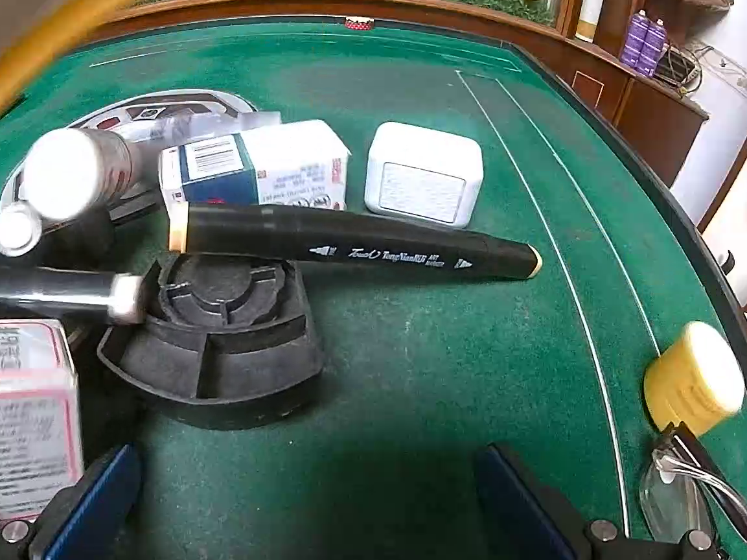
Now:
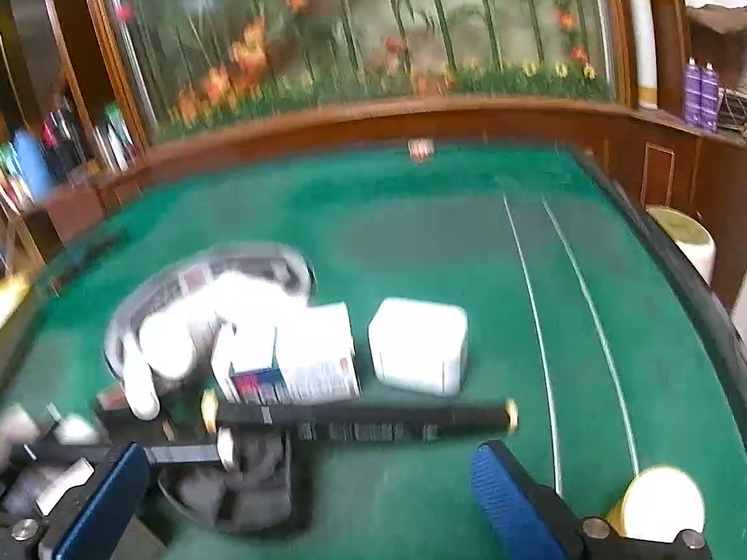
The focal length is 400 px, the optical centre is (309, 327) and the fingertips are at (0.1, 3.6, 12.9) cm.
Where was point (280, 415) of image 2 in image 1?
[287, 221]
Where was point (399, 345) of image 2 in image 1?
[408, 160]
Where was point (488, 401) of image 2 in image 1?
[506, 239]
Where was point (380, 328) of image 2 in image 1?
[381, 145]
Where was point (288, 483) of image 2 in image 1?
[306, 319]
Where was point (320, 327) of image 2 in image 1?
[299, 136]
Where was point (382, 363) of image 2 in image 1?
[382, 183]
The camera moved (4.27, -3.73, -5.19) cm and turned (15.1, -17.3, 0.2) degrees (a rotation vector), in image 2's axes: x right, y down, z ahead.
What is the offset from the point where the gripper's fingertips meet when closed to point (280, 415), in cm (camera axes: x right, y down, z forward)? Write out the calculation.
In image 1: (287, 221)
Lens distortion: small
Without the rotation = (287, 221) rotated by (-15.1, 17.3, -0.2) degrees = (409, 328)
Disparity in x = 409 − 280 = 129 px
Pixels from centre = 409 − 309 = 100 px
Depth = (focal length × move right − pixels from centre × move ahead) / disparity = (400 × 4.27 − 100 × (-5.19)) / 129 = (1708 − (-519)) / 129 = 2227 / 129 = 17.3 cm
Right of the camera = (x − centre x) × depth / focal length = (280 − 309) × 17.3 / 400 = -1.3 cm
Down from the camera = (y − centre y) × depth / focal length = (415 − 327) × 17.3 / 400 = 3.8 cm
Offset = (right, down, depth) − fingertips = (-1.3, 3.8, 17.3) − (0.1, 3.6, 12.9) = (-1.4, 0.2, 4.4) cm
If I closed now, would that point be between the fingertips? no
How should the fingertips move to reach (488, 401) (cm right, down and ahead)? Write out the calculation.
In image 1: (506, 239)
Lens distortion: noticeable, but triangulation still works here
Without the rotation = (506, 239) rotated by (-15.1, 17.3, -0.2) degrees = (680, 338)
Disparity in x = 680 − 488 = 192 px
Pixels from centre = 680 − 309 = 371 px
Depth = (focal length × move right − pixels from centre × move ahead) / disparity = (400 × 4.27 − 371 × (-5.19)) / 192 = (1708 − (-1925.49)) / 192 = 3633.49 / 192 = 18.9 cm
Right of the camera ≈ 9.3 cm
Down from the camera ≈ 3.9 cm
Offset = (right, down, depth) − fingertips = (9.3, 3.9, 18.9) − (0.1, 3.6, 12.9) = (9.2, 0.3, 6.0) cm
If I closed now, would that point be between the fingertips? no
